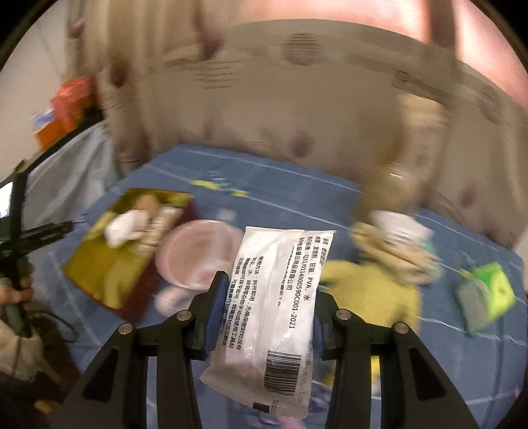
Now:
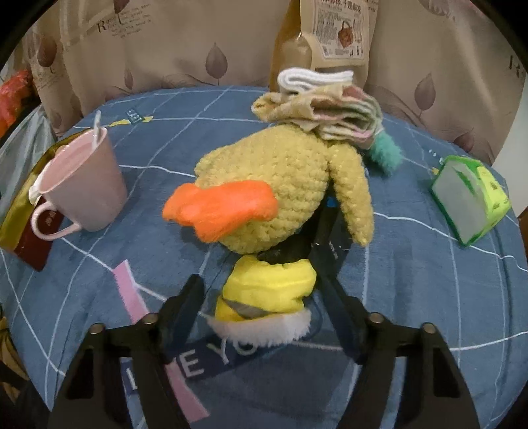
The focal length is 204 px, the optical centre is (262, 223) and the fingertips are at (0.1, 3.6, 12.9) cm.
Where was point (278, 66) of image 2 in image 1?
[372, 188]
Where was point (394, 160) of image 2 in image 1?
[435, 275]
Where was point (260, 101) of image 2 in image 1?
[362, 232]
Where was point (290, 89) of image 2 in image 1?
[389, 241]
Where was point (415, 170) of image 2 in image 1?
[449, 274]
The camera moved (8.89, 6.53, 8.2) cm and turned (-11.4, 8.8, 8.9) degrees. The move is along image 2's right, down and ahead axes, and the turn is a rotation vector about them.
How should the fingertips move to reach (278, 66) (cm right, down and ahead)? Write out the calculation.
Same point in image 1: (372, 188)
Lens distortion: too large to triangulate
Estimated depth: about 20.3 cm
Right of the camera: about 2.0 cm
Down from the camera: about -20.2 cm
Offset = (right, down, depth) - fingertips = (2.0, -20.2, 20.3) - (0.1, 3.6, 12.9) = (1.9, -23.8, 7.4) cm
Between the fingers? no
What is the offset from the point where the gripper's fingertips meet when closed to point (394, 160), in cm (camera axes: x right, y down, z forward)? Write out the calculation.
Same point in image 1: (435, 275)
Lens distortion: too large to triangulate
Estimated depth: about 18.7 cm
Right of the camera: about 14.9 cm
Down from the camera: about -7.1 cm
Offset = (right, down, depth) - fingertips = (14.9, -7.1, 18.7) - (0.1, 3.6, 12.9) = (14.8, -10.7, 5.8) cm
Between the fingers? no
